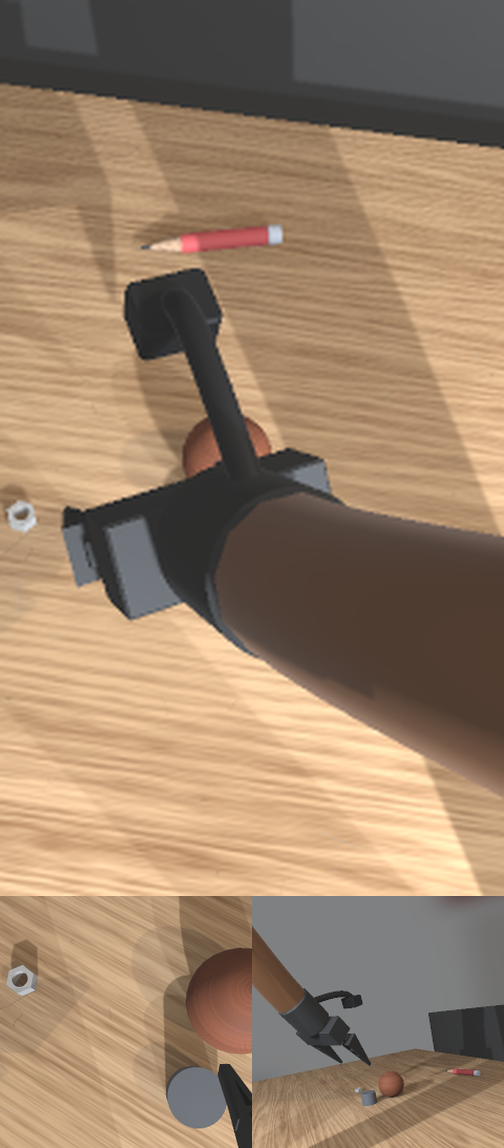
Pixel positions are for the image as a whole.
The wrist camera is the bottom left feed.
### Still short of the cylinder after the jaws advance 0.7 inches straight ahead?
Yes.

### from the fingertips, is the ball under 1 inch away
No.

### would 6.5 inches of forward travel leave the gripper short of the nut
No.

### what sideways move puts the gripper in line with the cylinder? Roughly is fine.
That's 2 inches right.

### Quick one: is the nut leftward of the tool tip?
Yes.

